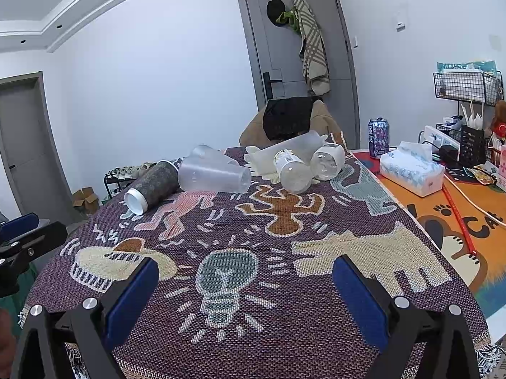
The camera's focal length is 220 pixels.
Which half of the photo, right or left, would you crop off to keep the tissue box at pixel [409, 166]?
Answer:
Left
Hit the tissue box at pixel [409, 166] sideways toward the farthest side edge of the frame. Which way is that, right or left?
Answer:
Left
